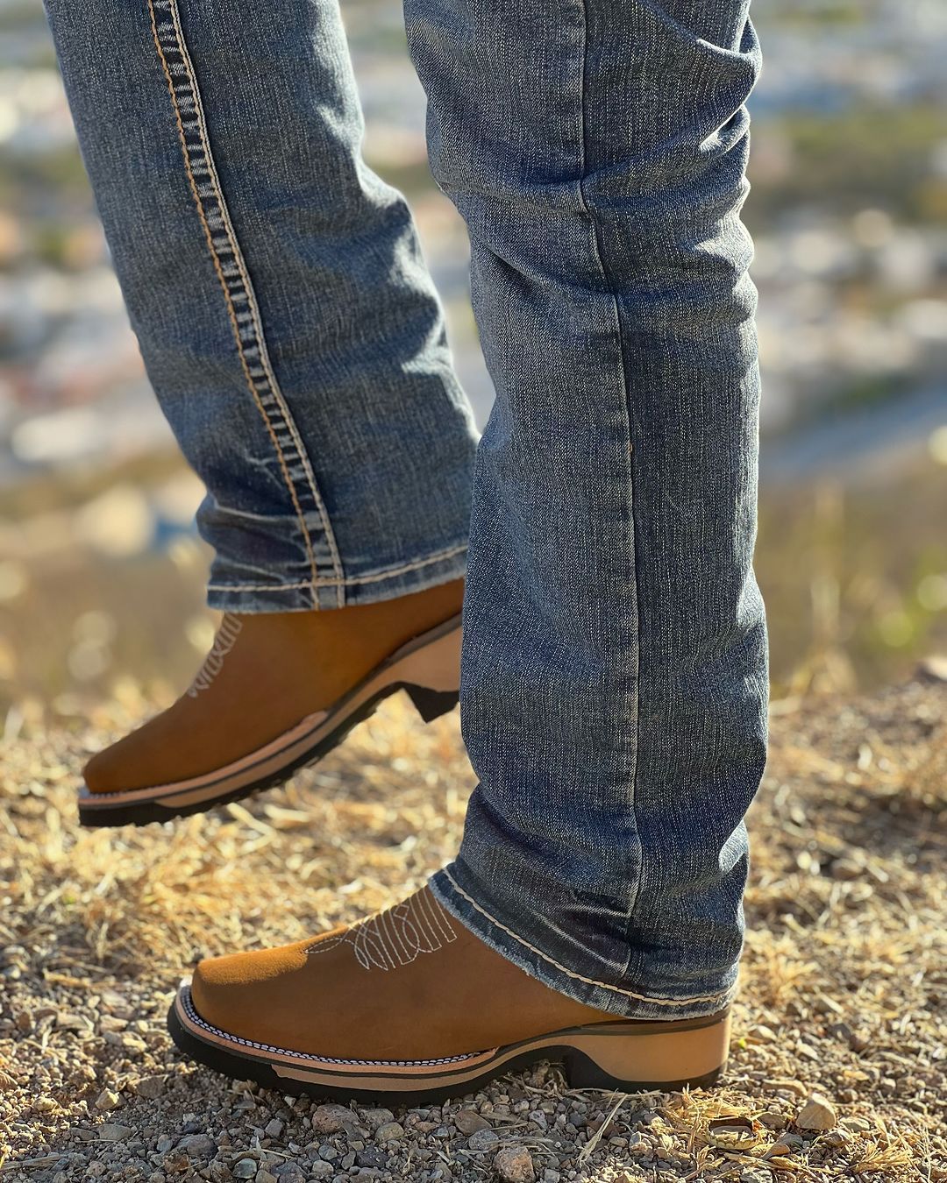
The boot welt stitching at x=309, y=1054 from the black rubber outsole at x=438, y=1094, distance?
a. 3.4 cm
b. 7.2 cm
b
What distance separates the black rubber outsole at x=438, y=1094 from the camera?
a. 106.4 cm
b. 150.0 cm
a
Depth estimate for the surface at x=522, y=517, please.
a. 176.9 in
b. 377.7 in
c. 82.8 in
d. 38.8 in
d
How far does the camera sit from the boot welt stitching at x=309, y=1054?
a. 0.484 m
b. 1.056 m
b
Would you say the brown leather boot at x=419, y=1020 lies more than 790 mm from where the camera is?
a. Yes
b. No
a
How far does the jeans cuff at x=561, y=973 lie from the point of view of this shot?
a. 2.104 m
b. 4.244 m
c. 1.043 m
c
